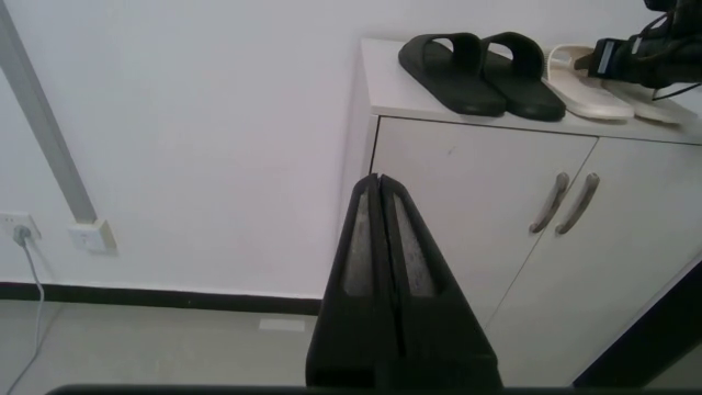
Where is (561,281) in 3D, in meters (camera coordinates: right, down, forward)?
(0.336, 0.125, 0.564)

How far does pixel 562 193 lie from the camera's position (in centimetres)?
44.2

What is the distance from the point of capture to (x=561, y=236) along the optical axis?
1.644 ft

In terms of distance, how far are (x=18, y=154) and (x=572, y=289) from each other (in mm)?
1064

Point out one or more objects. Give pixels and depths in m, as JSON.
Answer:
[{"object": "cabinet", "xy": [472, 209], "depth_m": 0.458}]

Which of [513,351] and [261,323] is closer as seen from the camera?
[513,351]

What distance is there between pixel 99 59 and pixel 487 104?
642 millimetres

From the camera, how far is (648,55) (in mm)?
398

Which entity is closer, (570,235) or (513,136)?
(513,136)

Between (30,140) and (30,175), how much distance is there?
0.09 m

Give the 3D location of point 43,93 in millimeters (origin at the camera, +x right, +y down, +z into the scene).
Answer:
(-558, -199, 645)

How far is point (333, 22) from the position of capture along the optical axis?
59.4 centimetres

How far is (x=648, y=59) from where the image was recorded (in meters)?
0.40

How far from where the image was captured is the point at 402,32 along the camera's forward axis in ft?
1.99

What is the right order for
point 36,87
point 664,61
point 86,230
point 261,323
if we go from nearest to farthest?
point 664,61, point 36,87, point 86,230, point 261,323

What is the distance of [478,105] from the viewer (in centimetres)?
37.1

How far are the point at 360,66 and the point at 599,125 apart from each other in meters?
0.32

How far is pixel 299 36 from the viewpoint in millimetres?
605
